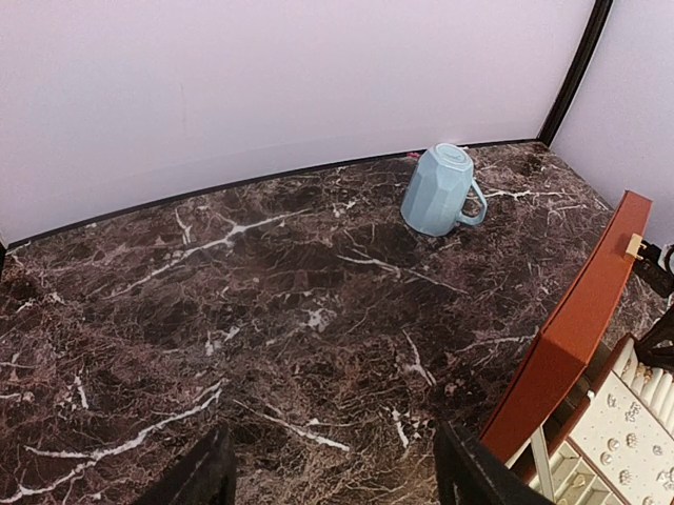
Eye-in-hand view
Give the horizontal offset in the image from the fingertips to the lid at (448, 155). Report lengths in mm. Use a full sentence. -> The left/right displacement of the lid at (448, 155) relative to the tool tip is 146 millimetres right.
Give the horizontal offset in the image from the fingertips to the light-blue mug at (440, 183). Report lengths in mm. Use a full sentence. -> The left/right displacement of the light-blue mug at (440, 183) relative to the tool tip is 134 millimetres right.
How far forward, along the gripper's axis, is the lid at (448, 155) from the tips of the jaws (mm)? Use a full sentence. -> The along-axis distance from the fingertips to the lid at (448, 155) works out to 379 millimetres.
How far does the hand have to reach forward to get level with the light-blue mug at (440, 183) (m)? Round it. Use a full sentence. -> The light-blue mug at (440, 183) lies ahead of the gripper tips, along the gripper axis, by 0.36 metres.
